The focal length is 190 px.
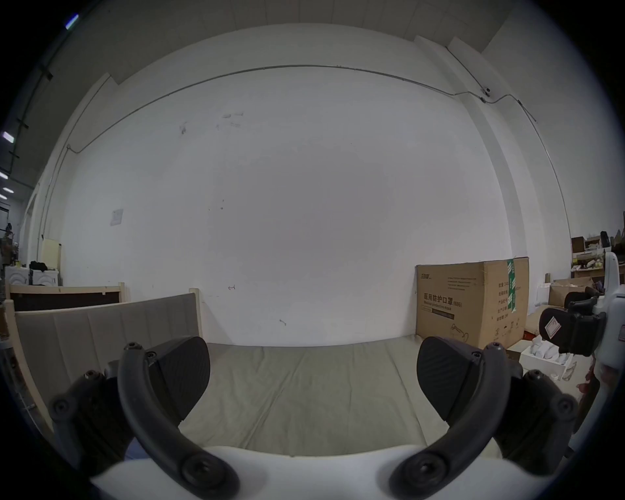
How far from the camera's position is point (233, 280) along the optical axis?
3.761 feet

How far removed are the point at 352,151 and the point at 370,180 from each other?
0.905 feet

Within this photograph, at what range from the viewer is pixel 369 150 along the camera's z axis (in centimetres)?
128.1

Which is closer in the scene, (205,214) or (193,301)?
(193,301)

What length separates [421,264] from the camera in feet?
3.921

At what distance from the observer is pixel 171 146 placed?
126.2 centimetres

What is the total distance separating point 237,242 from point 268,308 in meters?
0.482

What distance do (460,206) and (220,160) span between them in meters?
2.030

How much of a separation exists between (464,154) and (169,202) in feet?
9.179

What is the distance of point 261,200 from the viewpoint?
1213 mm

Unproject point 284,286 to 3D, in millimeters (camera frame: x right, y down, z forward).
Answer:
(-177, 229, 1152)

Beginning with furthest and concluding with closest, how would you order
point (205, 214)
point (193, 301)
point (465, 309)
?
point (205, 214) → point (193, 301) → point (465, 309)

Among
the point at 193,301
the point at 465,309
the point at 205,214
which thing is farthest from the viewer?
the point at 205,214

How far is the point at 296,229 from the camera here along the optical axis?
3.925 feet

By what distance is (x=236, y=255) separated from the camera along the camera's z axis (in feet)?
3.825

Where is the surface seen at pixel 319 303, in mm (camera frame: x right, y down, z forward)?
(47, 340, 1145)

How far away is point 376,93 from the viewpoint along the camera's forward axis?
1371mm

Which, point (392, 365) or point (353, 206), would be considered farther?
point (353, 206)

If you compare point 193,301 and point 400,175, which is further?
point 400,175

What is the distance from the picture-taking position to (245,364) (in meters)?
0.810

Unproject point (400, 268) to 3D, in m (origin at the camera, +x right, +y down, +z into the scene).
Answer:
(0.607, 0.128, 1.186)

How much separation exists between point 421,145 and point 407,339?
1.594 metres

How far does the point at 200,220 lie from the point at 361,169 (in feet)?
4.032
